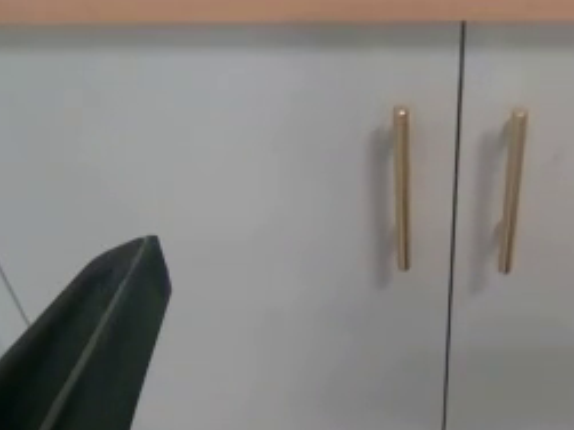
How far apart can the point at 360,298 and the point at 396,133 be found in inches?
7.31

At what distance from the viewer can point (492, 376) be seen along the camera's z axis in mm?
691

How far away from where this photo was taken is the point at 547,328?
63.8 centimetres

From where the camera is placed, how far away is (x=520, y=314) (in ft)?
2.07

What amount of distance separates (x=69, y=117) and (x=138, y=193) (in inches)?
2.91

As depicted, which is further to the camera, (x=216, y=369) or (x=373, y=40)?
(x=216, y=369)

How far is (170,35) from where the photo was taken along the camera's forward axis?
51.2 cm

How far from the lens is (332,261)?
2.039 feet

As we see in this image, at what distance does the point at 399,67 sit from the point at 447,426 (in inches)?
16.34

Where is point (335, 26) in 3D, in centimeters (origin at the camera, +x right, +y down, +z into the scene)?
(3.1, -11.7, 48.7)

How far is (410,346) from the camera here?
678mm

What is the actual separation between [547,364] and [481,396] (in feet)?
0.26

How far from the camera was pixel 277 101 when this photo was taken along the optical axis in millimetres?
531

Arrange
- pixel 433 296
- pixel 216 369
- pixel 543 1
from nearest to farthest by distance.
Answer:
1. pixel 543 1
2. pixel 433 296
3. pixel 216 369

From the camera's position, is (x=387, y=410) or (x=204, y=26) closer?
(x=204, y=26)

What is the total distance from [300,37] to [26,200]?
0.879 ft

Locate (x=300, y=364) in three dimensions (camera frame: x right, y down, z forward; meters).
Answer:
(0.013, 0.143, 0.713)

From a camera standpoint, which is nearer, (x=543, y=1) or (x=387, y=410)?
(x=543, y=1)

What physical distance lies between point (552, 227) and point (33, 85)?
1.271 ft

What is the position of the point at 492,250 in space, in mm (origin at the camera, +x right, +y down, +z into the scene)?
(165, 28, 590)

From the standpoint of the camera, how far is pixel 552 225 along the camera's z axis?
1.847 feet

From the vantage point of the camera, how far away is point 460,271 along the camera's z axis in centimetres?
60.7

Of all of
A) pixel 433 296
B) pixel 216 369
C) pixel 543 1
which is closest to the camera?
pixel 543 1
